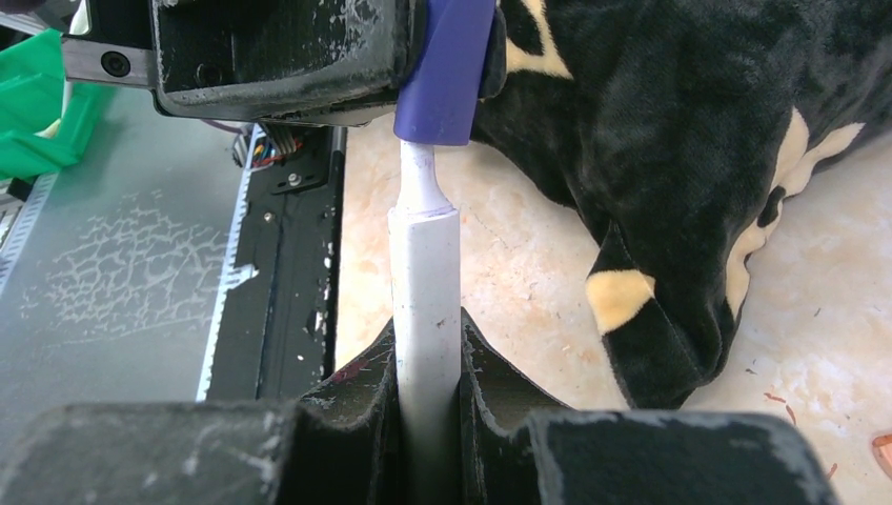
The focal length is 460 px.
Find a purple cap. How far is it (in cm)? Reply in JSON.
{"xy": [438, 94], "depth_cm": 6.9}
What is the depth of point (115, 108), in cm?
71.5
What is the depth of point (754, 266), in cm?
32.6
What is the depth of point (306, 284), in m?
0.438
